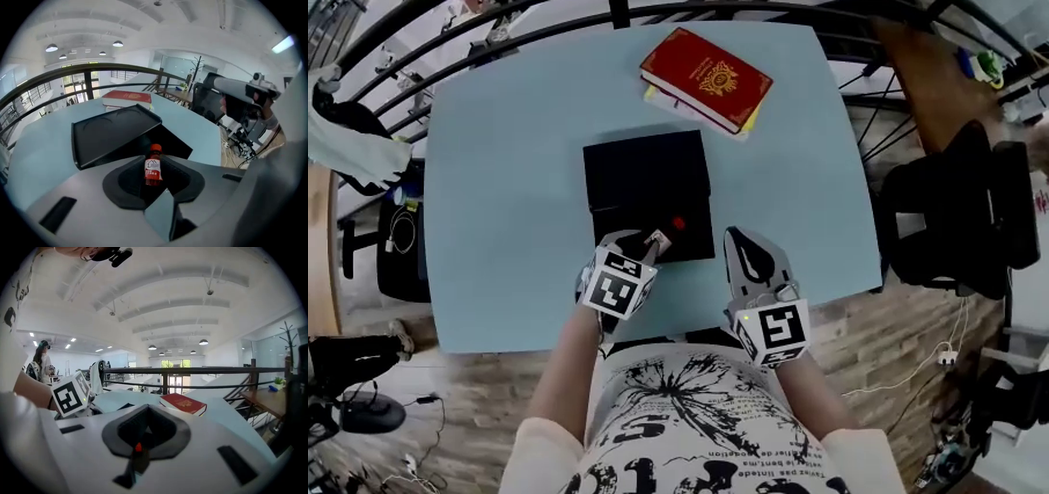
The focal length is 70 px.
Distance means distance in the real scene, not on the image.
Tell me how far it is between point (141,107) and point (172,68). Round it.
Answer: 18 feet.
Which of these two is further from the camera: point (127,131), point (135,64)?
Answer: Point (135,64).
Depth to point (141,107), please. Round it.
Answer: 1 foot.
From the camera's point of view, is point (95,139) or point (184,61) farther away?
Answer: Point (184,61).
